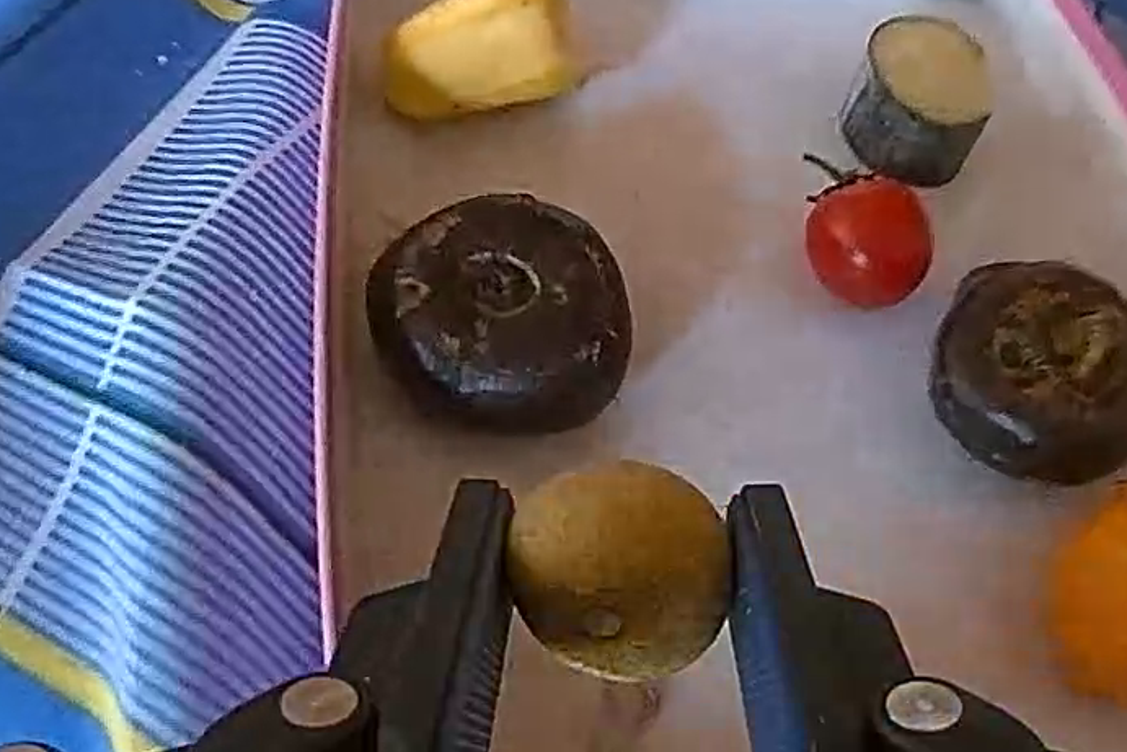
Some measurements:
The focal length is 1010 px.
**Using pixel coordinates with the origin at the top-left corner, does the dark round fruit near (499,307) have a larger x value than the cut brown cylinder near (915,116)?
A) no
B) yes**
A

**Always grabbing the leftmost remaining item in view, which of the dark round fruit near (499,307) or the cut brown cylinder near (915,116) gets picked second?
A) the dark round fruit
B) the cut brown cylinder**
B

